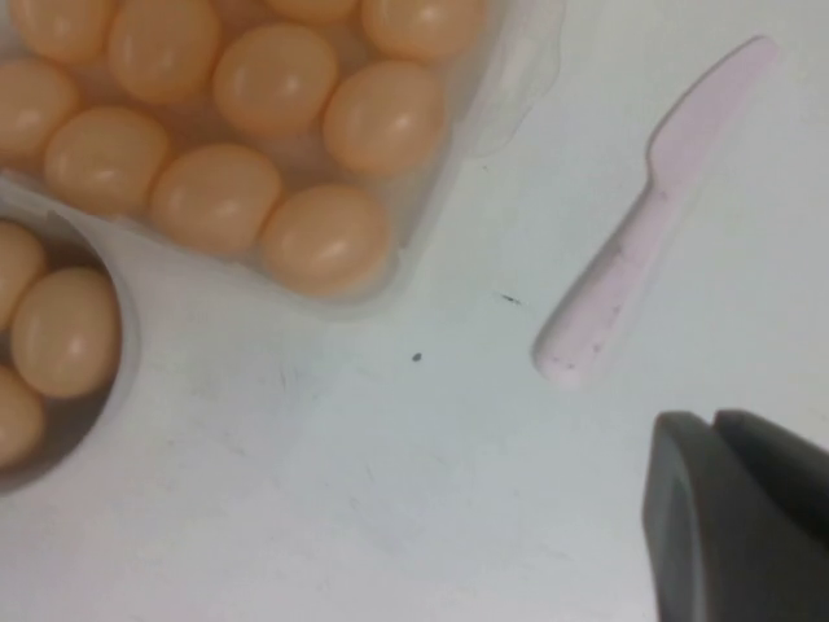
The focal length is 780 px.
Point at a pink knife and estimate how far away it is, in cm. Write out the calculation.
Location: (648, 214)
Endpoints: (555, 379), (745, 43)
Size in the image = √((745 - 555)² + (379 - 43)²) = 386 px
Physical size ≈ 16.7 cm
Distance from the camera = focal length · physical size / size in the image = 780 · 16.7 / 386 = 33.7 cm
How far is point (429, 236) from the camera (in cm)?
34.3
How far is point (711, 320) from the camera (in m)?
0.331
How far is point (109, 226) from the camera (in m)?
0.324
